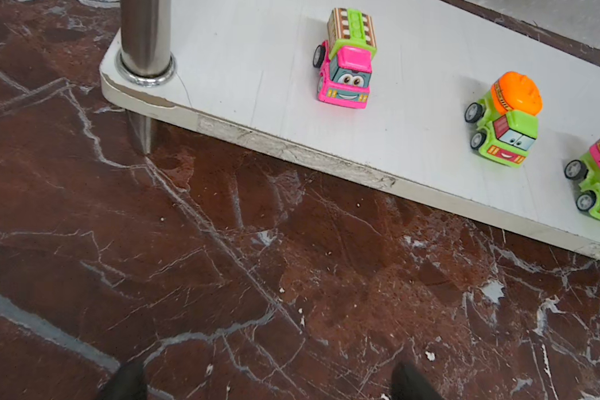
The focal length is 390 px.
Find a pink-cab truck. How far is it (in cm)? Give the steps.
Position in the image: (342, 55)
Edges: (336, 104), (352, 9)
Size in pixels = √((352 − 336)² + (104 − 9)²) = 96 px
Real size ≈ 5.4 cm
Depth = focal length × real size / size in pixels = 390 × 5.4 / 96 = 21.9 cm
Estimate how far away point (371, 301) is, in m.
0.249
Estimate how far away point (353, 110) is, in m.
0.237
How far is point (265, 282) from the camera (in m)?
0.235
